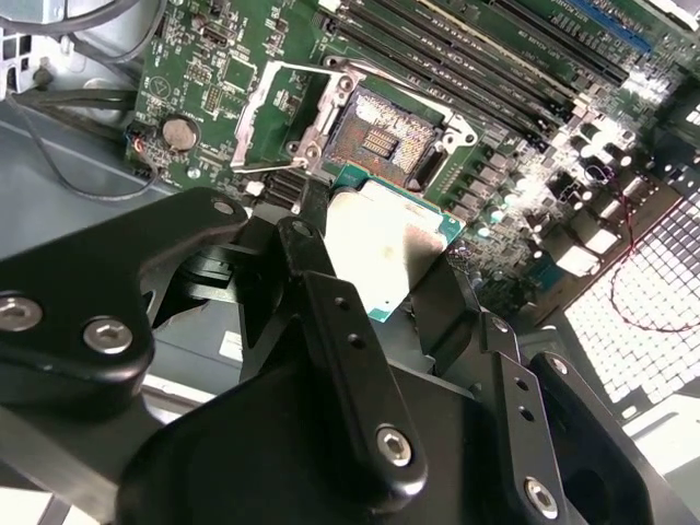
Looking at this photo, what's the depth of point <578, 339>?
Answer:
27.9cm
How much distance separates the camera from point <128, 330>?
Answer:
6.4cm
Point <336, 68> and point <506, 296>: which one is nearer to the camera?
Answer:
point <336, 68>
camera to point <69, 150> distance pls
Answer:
26.9cm
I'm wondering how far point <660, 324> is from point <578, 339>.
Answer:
5.3cm
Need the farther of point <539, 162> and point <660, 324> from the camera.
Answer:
point <539, 162>
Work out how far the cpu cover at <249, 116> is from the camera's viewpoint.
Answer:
25.8cm
